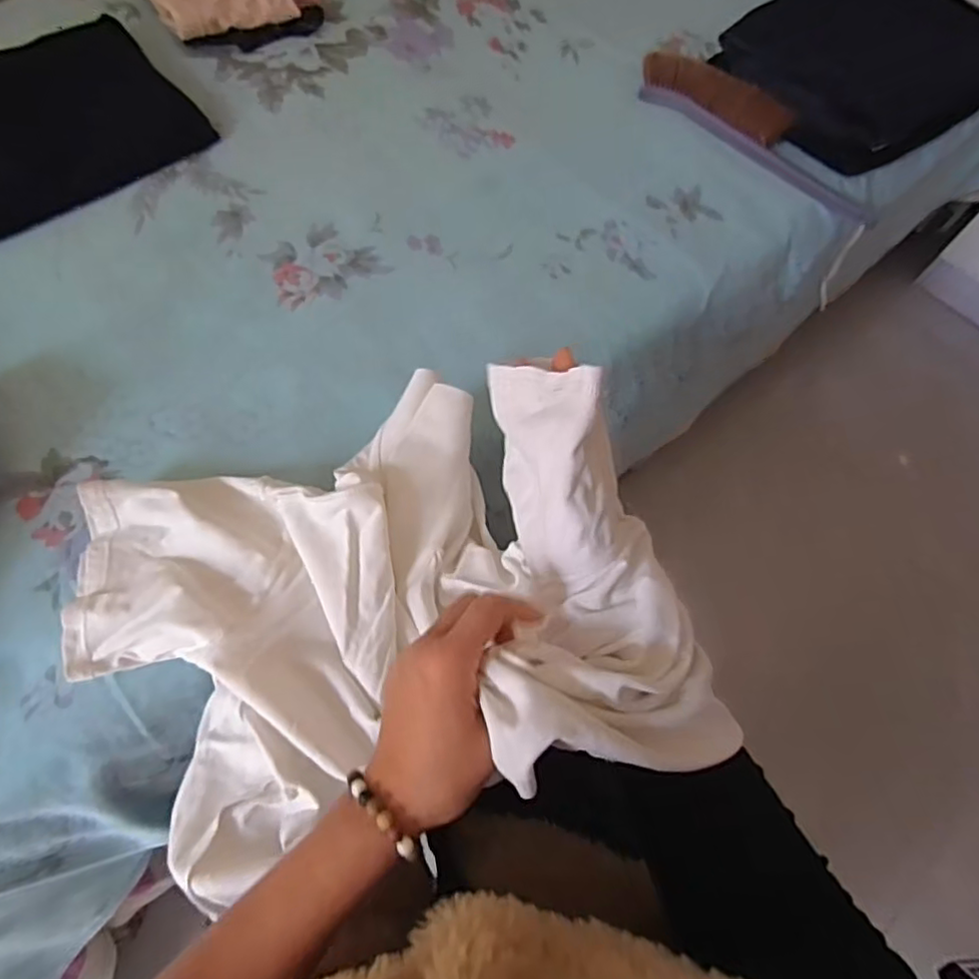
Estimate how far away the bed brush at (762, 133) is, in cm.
82.7
